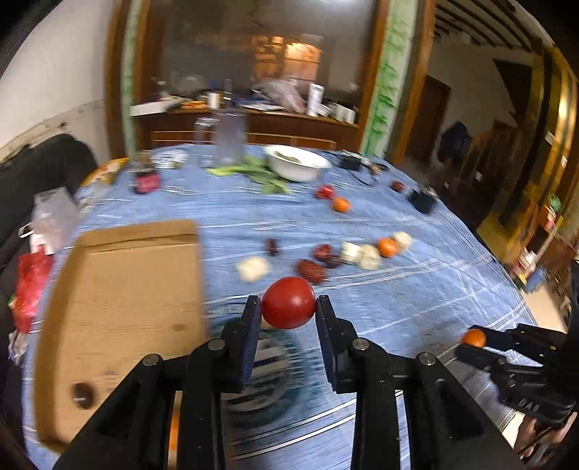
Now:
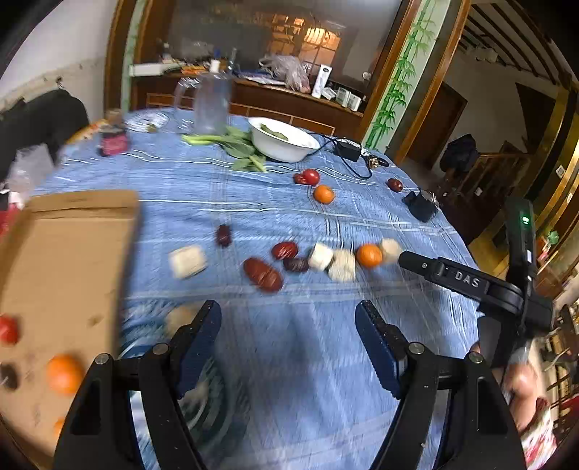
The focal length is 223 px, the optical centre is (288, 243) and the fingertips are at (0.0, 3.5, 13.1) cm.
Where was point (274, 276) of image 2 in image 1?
[319, 272]
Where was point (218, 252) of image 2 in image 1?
[270, 260]
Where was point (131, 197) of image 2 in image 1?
[190, 225]
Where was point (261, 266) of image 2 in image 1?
[309, 265]
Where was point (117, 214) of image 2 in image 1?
[178, 241]
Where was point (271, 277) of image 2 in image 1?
[316, 273]
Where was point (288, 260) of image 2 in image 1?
[327, 259]
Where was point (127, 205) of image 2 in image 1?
[186, 232]
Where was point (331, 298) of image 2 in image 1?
[364, 282]
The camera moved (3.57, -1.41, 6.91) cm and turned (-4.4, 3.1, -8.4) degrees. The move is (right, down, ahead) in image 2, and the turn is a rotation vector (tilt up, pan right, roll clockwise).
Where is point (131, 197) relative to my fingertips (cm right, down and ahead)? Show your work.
Match in image 1: (190, 225)
Lens distortion: too large to triangulate
Estimated depth ≈ 20.6 cm
Right of the camera ≈ -18.0 cm
Down from the camera ≈ -5.3 cm
Offset = (right, down, depth) - fingertips = (-18.0, -5.3, 20.6) - (0.0, 3.5, 13.1) = (-18.0, -8.8, 7.5) cm
Between the fingers? no
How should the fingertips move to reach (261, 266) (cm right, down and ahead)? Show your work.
Match in image 1: (309, 265)
Lens distortion: small
Without the rotation = (309, 265) rotated by (4.4, -3.1, 8.4) degrees = (295, 250)
Parallax in x = 295 - 261 = 34 px
Pixels from centre = 295 - 288 = 7 px
Depth = (focal length * move right - pixels from centre * move ahead) / parallax = (223 * 3.57 - 7 * 6.91) / 34 = (796.11 - 48.37) / 34 = 747.74 / 34 = 22.0 cm
Right of the camera = (x - centre x) * depth / focal length = (261 - 288) * 22.0 / 223 = -2.7 cm
Down from the camera = (y - centre y) * depth / focal length = (266 - 243) * 22.0 / 223 = 2.3 cm
Offset = (right, down, depth) - fingertips = (-2.7, 2.3, 22.0) - (0.0, 3.5, 13.1) = (-2.7, -1.2, 8.9) cm
Between the fingers? no
